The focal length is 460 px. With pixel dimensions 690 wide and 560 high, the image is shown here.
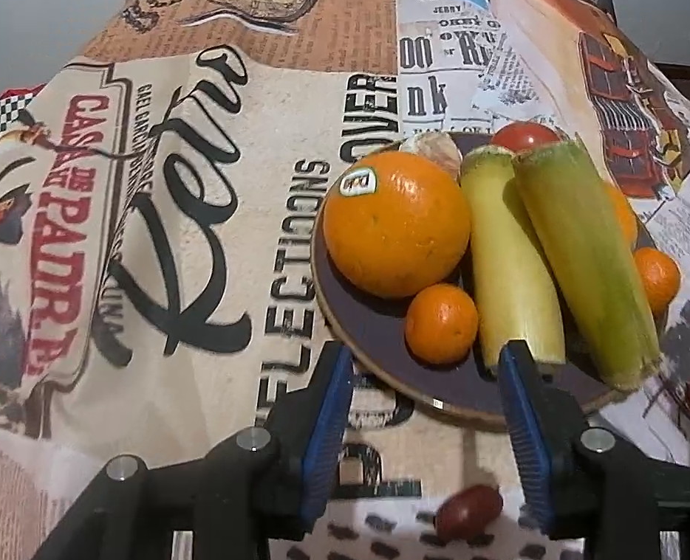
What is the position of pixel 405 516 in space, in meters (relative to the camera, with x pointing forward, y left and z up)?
(0.164, -0.020, -0.096)

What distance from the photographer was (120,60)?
0.357 m

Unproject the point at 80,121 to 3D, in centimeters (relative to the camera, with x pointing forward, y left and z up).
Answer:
(31.1, 22.3, 12.0)

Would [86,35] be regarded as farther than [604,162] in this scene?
Yes

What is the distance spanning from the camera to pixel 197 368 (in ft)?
0.682

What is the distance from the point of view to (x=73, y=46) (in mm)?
1052

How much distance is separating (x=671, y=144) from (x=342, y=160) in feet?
0.911

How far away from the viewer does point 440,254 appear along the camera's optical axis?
0.190m

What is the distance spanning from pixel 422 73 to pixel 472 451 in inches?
12.47

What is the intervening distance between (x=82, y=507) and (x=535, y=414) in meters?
0.084

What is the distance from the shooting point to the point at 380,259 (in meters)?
0.190

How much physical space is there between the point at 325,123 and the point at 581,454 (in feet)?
0.985

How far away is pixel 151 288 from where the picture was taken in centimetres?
23.0

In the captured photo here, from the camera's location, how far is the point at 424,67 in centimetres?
37.0

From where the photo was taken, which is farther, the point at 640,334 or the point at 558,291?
the point at 558,291

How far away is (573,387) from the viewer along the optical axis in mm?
182

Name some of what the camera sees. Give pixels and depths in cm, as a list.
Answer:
- printed newspaper-style cloth [168, 205]: 25.6 cm
- dark plate [428, 385]: 18.3 cm

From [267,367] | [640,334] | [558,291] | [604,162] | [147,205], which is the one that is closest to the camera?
[640,334]
